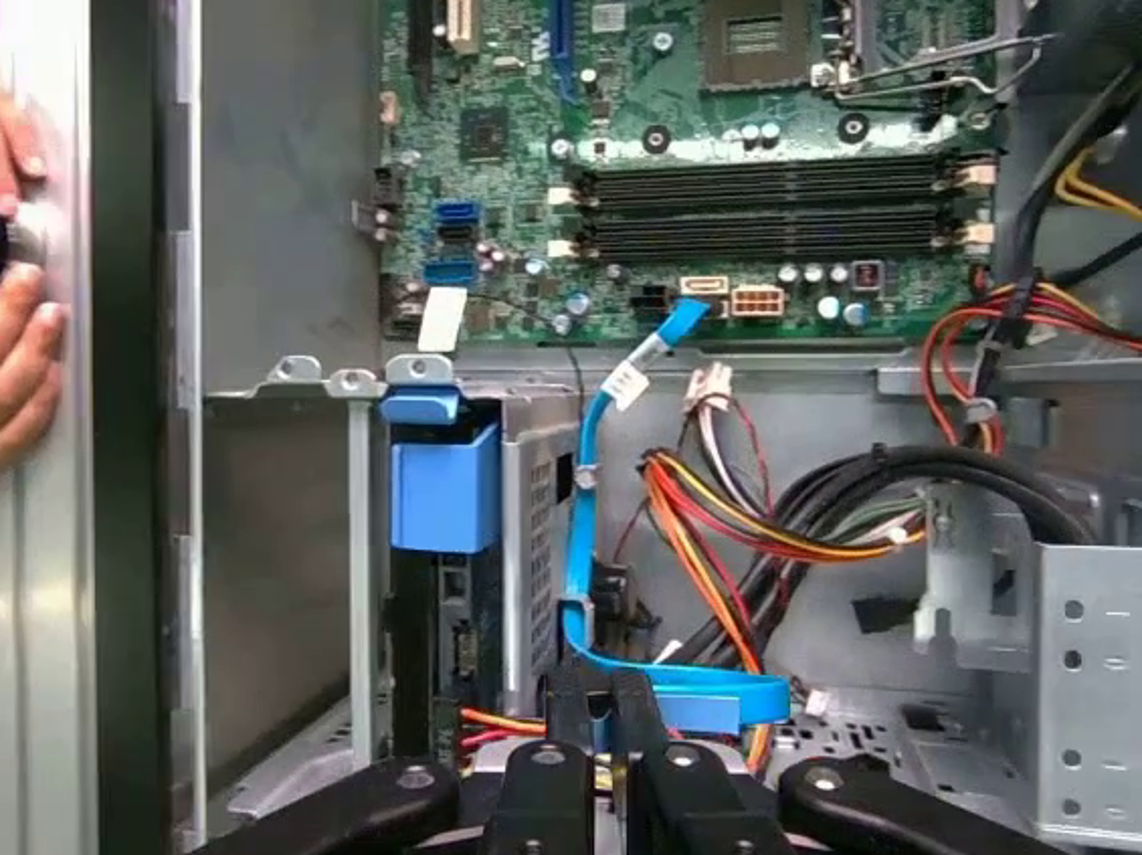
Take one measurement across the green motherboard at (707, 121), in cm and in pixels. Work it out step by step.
Actual span ≈ 24.1 cm
Edge pixels: (383, 121), (995, 121)
Span in pixels = 995 - 383 = 612 px
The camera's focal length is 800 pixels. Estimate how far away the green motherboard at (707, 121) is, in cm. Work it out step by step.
Distance = focal length × actual span / span in pixels = 800 × 24.1 / 612 = 31.5 cm
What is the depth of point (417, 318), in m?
0.340
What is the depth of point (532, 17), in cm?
33.1
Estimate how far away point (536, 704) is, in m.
0.222
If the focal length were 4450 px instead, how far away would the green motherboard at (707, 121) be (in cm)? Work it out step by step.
Distance = focal length × actual span / span in pixels = 4450 × 24.1 / 612 = 175.2 cm
